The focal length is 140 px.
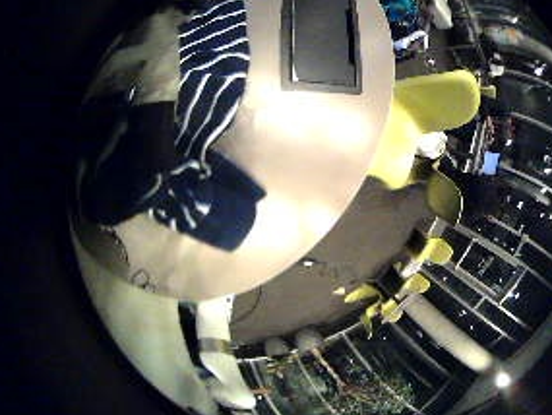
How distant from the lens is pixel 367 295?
192.3 cm

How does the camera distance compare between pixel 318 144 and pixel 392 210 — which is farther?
pixel 392 210

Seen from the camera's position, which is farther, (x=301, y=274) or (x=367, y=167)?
(x=301, y=274)

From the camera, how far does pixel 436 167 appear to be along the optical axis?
26.67 inches

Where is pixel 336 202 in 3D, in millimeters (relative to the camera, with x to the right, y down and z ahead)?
(110, -7, 256)

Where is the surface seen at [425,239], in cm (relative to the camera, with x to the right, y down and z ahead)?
(230.6, 64.0, 151.2)

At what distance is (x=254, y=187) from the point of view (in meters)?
0.194

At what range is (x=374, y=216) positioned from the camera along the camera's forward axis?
1.358m

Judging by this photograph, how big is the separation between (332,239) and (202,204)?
55.37 inches

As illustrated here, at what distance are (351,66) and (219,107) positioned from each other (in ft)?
0.672

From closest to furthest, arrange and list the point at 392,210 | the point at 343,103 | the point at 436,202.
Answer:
the point at 343,103, the point at 436,202, the point at 392,210

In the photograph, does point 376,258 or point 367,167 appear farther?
point 376,258

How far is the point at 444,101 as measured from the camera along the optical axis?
203mm

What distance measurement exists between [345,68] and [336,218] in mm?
271

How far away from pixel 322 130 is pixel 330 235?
1.294 metres

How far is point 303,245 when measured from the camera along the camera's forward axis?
28.6 centimetres

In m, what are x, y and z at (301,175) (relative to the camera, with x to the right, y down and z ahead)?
(0.037, -0.049, 0.220)

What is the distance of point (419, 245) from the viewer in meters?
1.603

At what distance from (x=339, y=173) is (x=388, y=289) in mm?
2994

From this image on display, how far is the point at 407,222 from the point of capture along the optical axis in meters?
1.596

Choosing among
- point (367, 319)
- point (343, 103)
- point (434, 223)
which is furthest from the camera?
point (434, 223)

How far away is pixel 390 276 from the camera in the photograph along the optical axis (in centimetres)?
213.3

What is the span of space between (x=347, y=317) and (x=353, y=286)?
1556 mm
